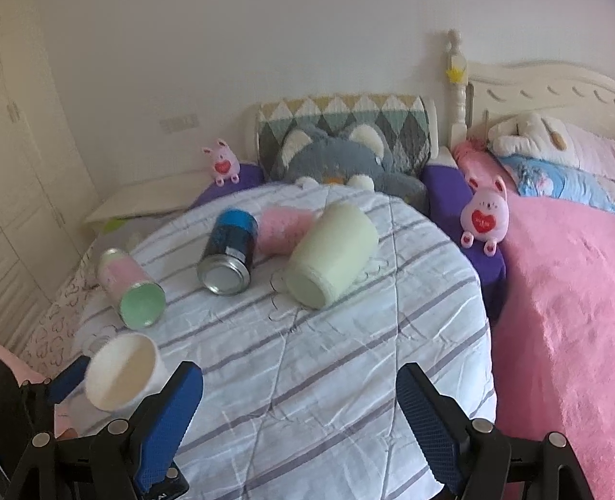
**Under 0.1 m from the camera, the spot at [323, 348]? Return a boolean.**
false

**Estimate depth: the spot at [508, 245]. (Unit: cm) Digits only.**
57.9

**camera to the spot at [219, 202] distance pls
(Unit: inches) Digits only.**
22.2

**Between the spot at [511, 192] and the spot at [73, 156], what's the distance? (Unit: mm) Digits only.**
2371

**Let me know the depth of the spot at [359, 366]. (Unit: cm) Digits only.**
24.6

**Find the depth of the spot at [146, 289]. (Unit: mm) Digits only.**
310

